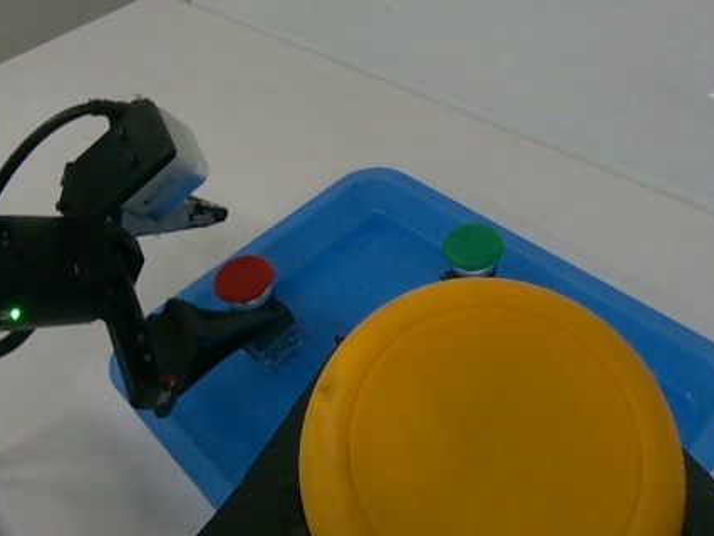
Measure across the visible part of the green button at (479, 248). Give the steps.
Real size ~ 3.6 cm
Edges: (443, 248), (503, 248)
Size in the image = 503 - 443 = 60 px
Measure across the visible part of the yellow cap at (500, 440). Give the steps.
Real size ~ 3.9 cm
Edges: (302, 440), (677, 440)
Size in the image = 677 - 302 = 375 px
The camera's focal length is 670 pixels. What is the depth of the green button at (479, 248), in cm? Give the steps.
Depth = focal length * real size / size in the image = 670 * 3.6 / 60 = 40.2 cm
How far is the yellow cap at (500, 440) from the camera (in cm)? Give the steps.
Depth = focal length * real size / size in the image = 670 * 3.9 / 375 = 7.0 cm
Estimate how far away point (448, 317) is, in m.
0.073
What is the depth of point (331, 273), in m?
0.503
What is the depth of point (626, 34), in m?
0.539
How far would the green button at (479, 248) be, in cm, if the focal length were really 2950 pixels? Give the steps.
Depth = focal length * real size / size in the image = 2950 * 3.6 / 60 = 177.0 cm
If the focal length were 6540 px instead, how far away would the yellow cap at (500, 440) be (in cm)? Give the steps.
Depth = focal length * real size / size in the image = 6540 * 3.9 / 375 = 68.0 cm
